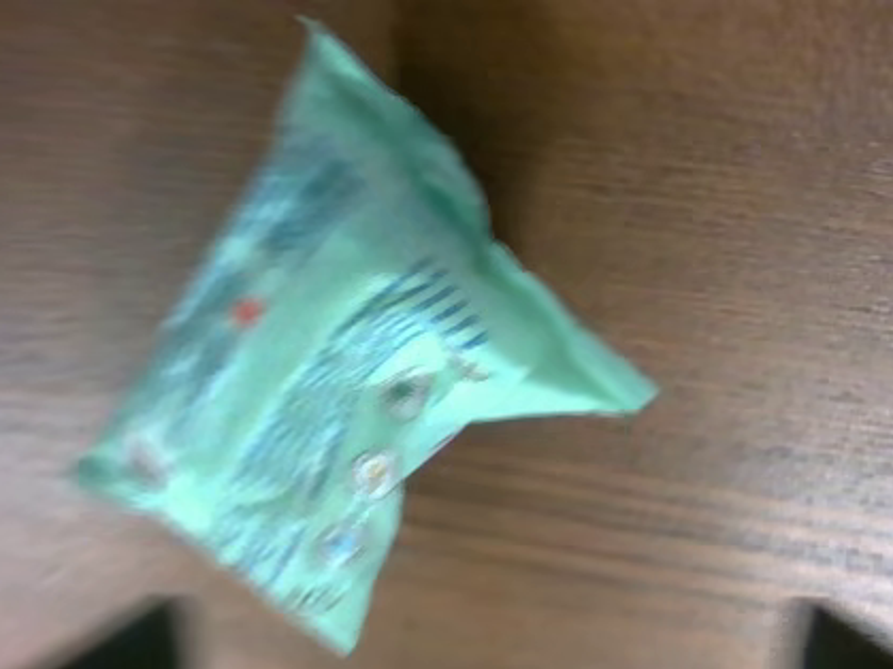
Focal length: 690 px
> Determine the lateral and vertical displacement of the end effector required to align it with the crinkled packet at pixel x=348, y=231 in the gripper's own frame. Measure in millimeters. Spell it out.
twenty millimetres left, forty-nine millimetres up
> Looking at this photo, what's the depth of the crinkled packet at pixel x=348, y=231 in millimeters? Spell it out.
one hundred two millimetres
